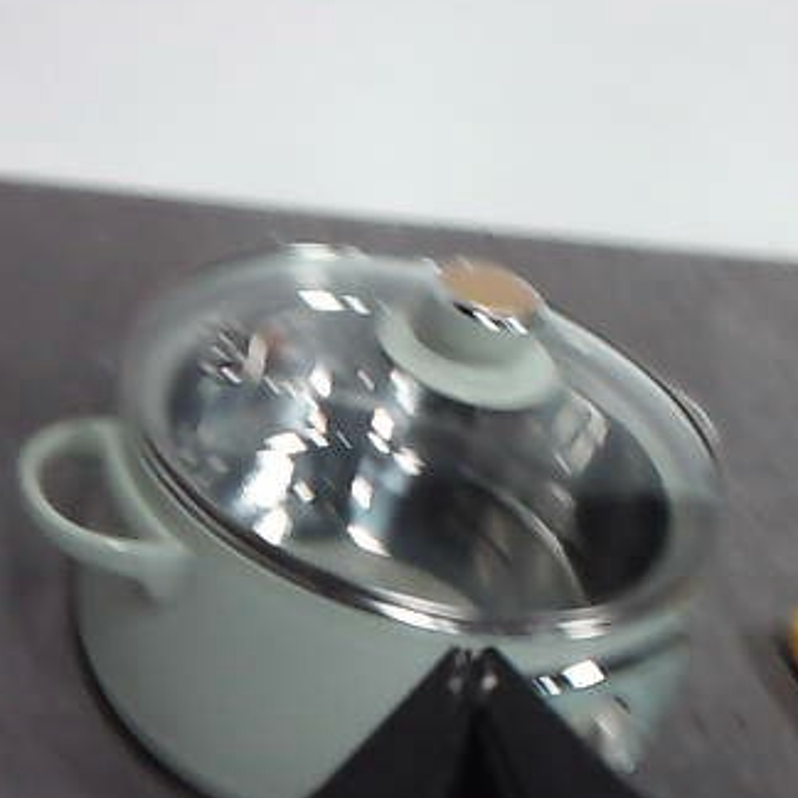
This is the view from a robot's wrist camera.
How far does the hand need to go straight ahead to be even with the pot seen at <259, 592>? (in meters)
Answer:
Approx. 0.194 m
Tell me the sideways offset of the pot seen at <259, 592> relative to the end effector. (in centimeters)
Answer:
Left 6.5 cm
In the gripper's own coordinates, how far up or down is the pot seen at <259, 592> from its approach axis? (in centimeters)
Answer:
Down 8.8 cm
